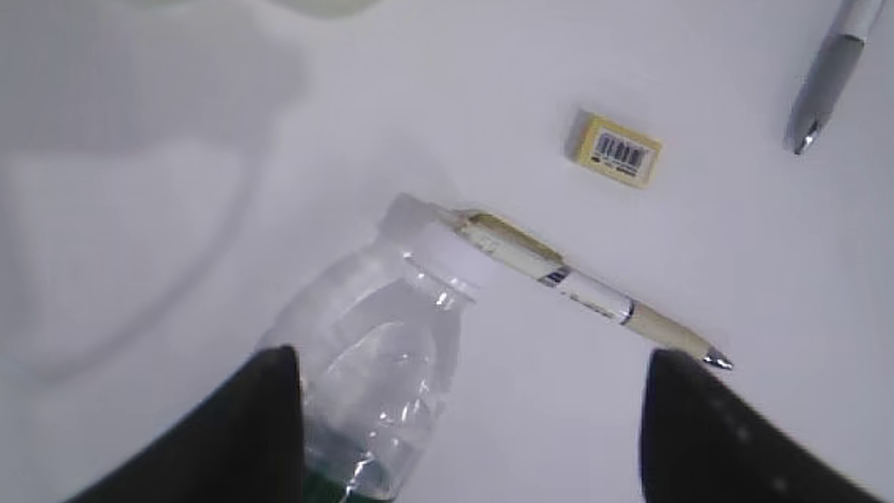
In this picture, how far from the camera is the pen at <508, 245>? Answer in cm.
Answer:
33
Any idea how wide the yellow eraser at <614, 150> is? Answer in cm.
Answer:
2
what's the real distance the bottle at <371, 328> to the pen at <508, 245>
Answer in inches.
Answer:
3
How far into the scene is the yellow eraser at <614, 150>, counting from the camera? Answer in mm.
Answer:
329
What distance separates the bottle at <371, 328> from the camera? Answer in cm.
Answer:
33
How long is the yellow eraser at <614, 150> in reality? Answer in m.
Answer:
0.03
